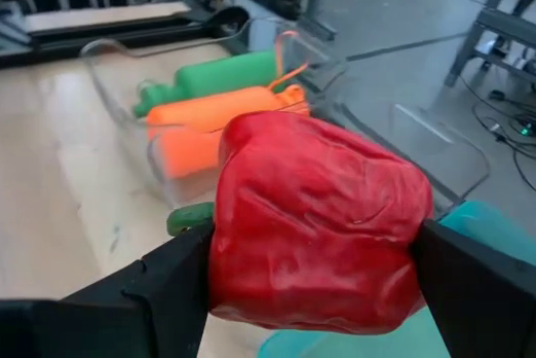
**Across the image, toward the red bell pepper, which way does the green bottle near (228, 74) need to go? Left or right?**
right

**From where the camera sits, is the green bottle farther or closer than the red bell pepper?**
farther

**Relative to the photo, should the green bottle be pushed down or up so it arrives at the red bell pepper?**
down

